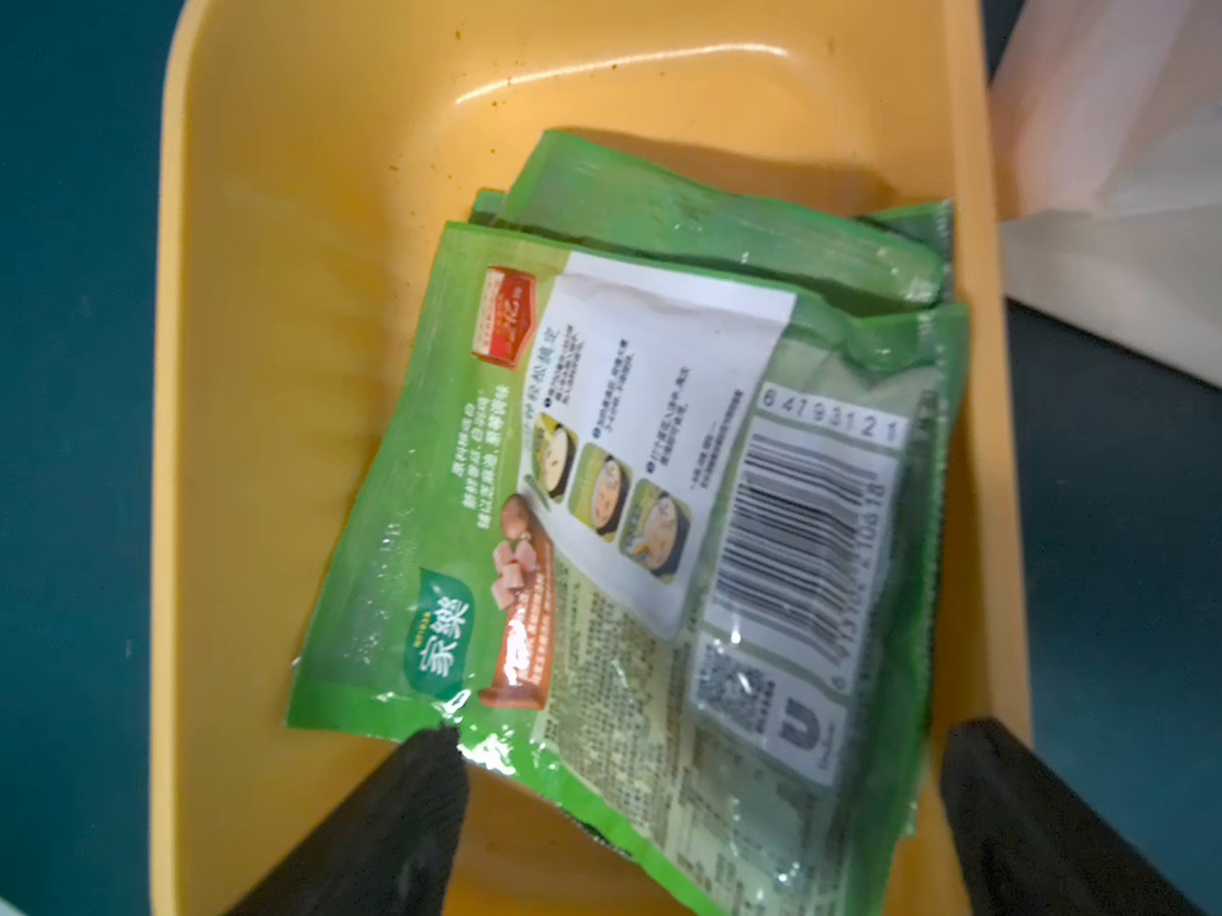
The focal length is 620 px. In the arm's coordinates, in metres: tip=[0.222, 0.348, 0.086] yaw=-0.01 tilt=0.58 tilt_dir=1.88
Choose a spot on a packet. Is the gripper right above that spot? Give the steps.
Packet: at (633, 574)
Spot straight below the gripper: (716, 726)
Error right in the image ≈ -0.019 m
Error up in the image ≈ 0.025 m
Image right, in the arm's axes = (cos(yaw), sin(yaw)) = (cos(-0.01), sin(-0.01)) = (1.000, -0.010)
Image up, in the arm's axes = (-sin(yaw), cos(yaw)) = (0.010, 1.000)
Move = error right · image right + error up · image up = -0.019 · (1.000, -0.010) + 0.025 · (0.010, 1.000) = (-0.019, 0.025) m
New position = tip + move = (0.222, 0.348) + (-0.019, 0.025) = (0.203, 0.373) m
Length of the move = √((-0.019)² + 0.025²) = 0.031 m
Lined up (within 0.02 m)? 0.031 ≥ 0.02, so no
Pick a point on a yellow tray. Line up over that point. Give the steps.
Yellow tray: at (756, 39)
Spot straight below the gripper: (716, 726)
Error right in the image ≈ 0.002 m
Error up in the image ≈ 0.159 m
Image right, in the arm's axes = (cos(yaw), sin(yaw)) = (cos(-0.01), sin(-0.01)) = (1.000, -0.010)
Image up, in the arm's axes = (-sin(yaw), cos(yaw)) = (0.010, 1.000)
Move = error right · image right + error up · image up = 0.002 · (1.000, -0.010) + 0.159 · (0.010, 1.000) = (0.004, 0.159) m
New position = tip + move = (0.222, 0.348) + (0.004, 0.159) = (0.226, 0.507) m
Length of the move = √(0.004² + 0.159²) = 0.159 m
Lined up to begin with (within 0.02 m)? 0.159 ≥ 0.02, so no
